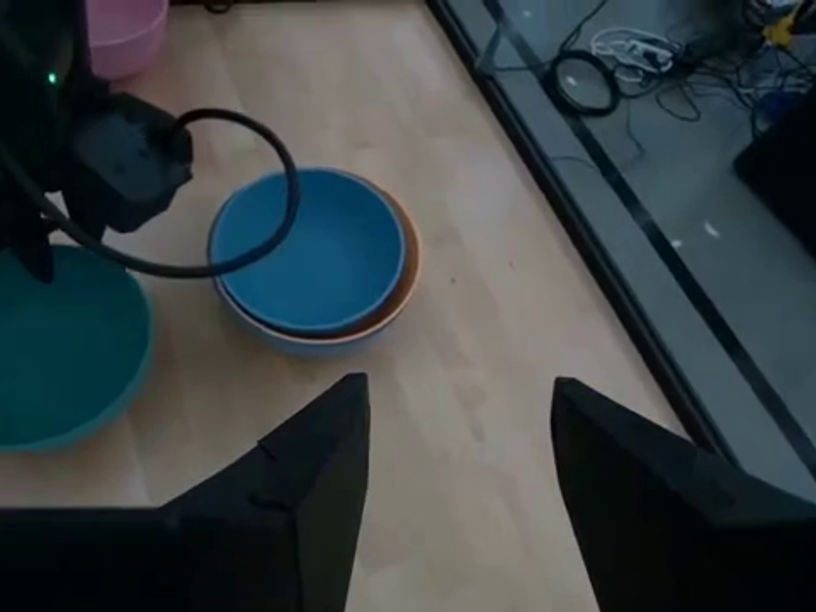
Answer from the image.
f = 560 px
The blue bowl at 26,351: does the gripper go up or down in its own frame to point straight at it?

down

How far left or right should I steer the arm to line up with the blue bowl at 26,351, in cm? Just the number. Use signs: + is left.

+28.5

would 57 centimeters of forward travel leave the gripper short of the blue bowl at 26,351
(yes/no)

No

